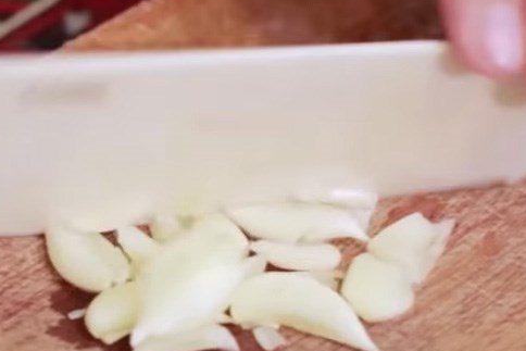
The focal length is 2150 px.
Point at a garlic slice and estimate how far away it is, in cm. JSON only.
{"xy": [299, 308], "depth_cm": 39.1}
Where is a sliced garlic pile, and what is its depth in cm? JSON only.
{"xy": [238, 277], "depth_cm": 39.2}
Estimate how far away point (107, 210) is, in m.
0.404
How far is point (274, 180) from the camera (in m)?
0.405
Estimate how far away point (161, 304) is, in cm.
38.5
